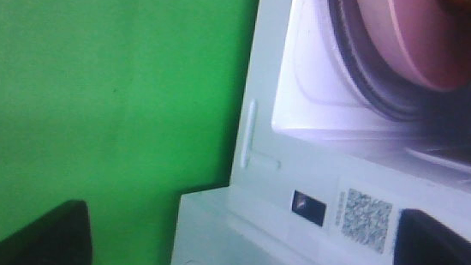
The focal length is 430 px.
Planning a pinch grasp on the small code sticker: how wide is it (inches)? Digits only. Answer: 0.9
